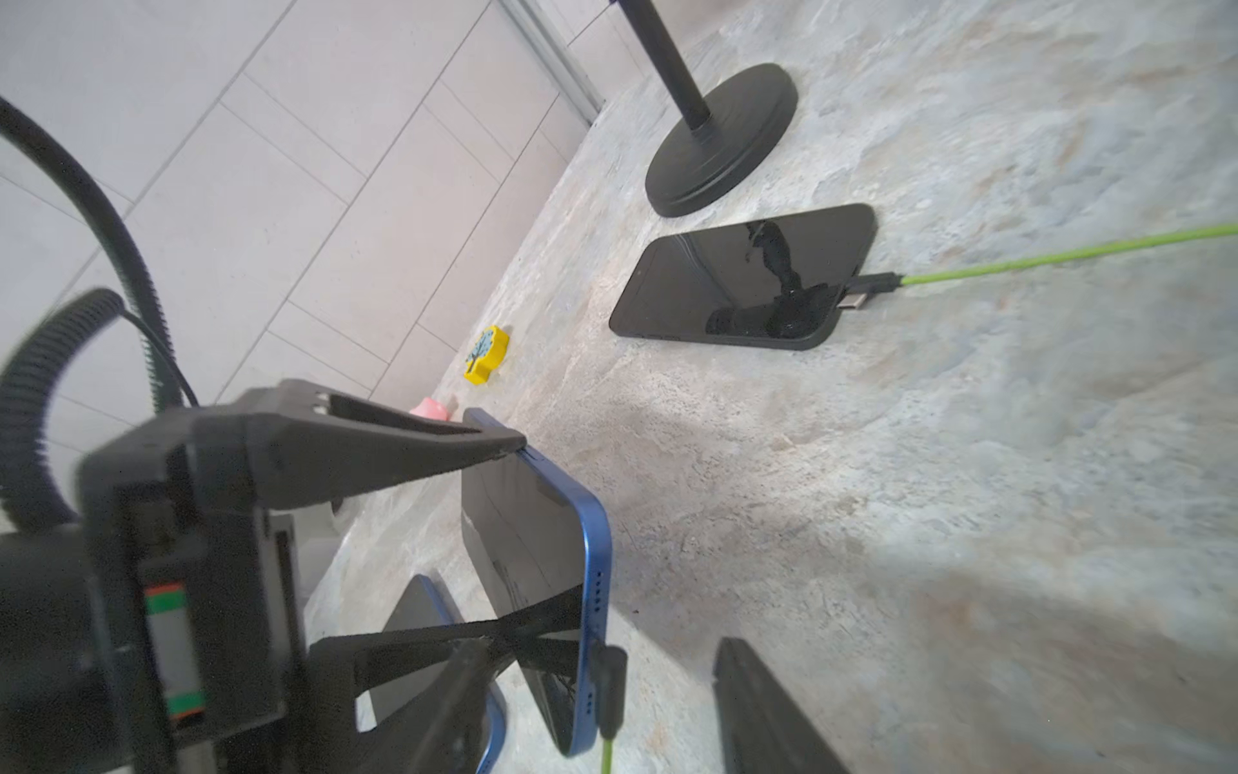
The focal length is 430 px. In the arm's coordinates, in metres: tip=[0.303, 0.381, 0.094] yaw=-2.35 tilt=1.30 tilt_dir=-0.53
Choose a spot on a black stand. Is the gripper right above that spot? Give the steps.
Black stand: pixel (728, 133)
Spot straight below the gripper: (762, 718)
Gap right in the picture ≈ 0.068 m (as if seen from straight overhead; perspective puts the point's pixel left of the landing spot)
Gap up in the picture ≈ 0.295 m
Picture right, in the arm's axes = (cos(yaw), sin(yaw)) = (cos(-2.35), sin(-2.35)) = (-0.703, -0.711)
Picture up, in the arm's axes = (-sin(yaw), cos(yaw)) = (0.711, -0.703)
Move = gap right · picture right + gap up · picture up = 0.068 · (-0.703, -0.711) + 0.295 · (0.711, -0.703) = (0.162, -0.256) m
Goal = tip + move = (0.303, 0.381) + (0.162, -0.256) = (0.465, 0.125) m
Length of the move = √(0.162² + (-0.256)²) = 0.303 m
Lined up (within 0.02 m)? 0.303 ≥ 0.02, so no
